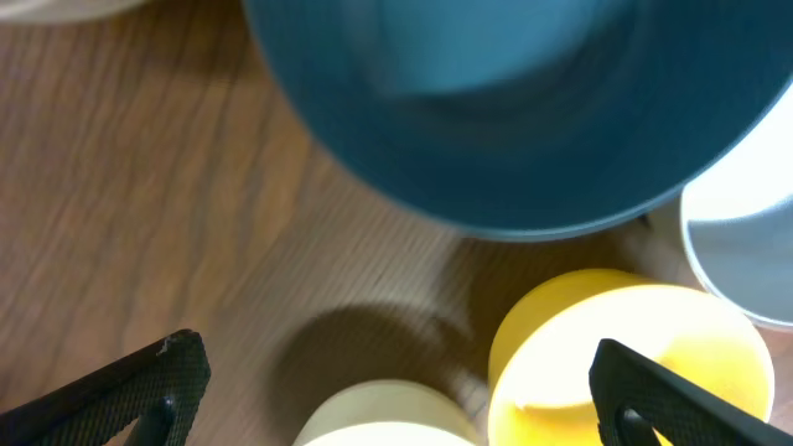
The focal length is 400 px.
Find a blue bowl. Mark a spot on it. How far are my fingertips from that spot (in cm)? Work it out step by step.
Where the fingertips would meet: at (392, 369), depth ≈ 9.5 cm
Blue bowl: at (533, 115), depth ≈ 18.2 cm
Ahead = object depth - fingertip depth = 18.2 - 9.5 = 8.7 cm
Right of the fingertips ≈ 6.4 cm
Down from the fingertips ≈ -8.3 cm
Total distance = √(ahead² + right² + down²) = √(8.7² + 6.4² + (-8.3)²) = 13.6 cm
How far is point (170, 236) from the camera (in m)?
0.196
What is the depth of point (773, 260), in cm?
18.7
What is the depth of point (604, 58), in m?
0.175
